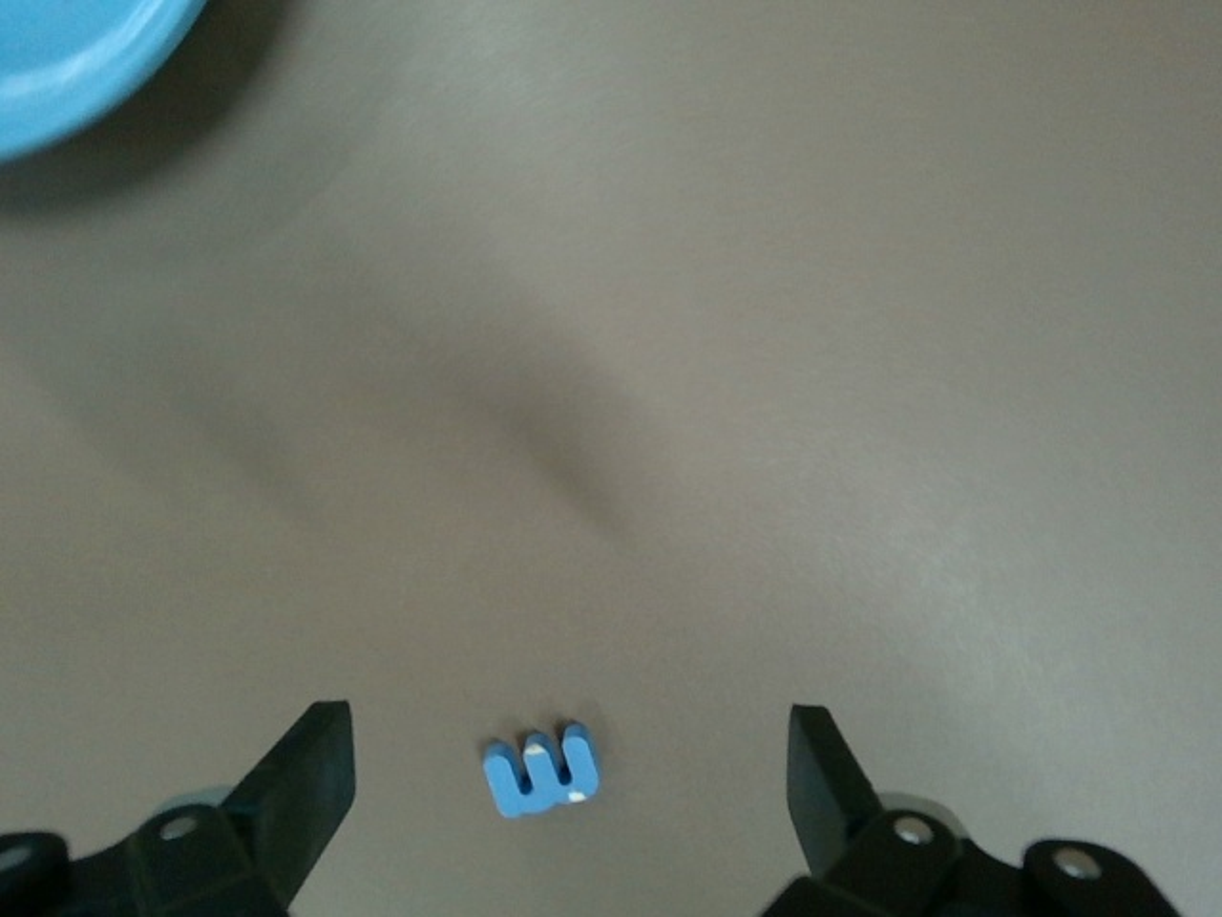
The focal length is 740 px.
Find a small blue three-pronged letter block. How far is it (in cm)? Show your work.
Pixel: (554, 782)
Edges: (489, 784), (597, 759)
Apparent size = √((597 - 489)² + (784 - 759)²) = 111 px
Physical size ≈ 3.8 cm
Distance from the camera = focal length · physical size / apparent size = 740 · 3.8 / 111 = 25.3 cm
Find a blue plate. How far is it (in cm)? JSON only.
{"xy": [73, 56], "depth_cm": 20.9}
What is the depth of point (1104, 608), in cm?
23.9
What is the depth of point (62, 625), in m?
0.249
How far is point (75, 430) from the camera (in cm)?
23.6
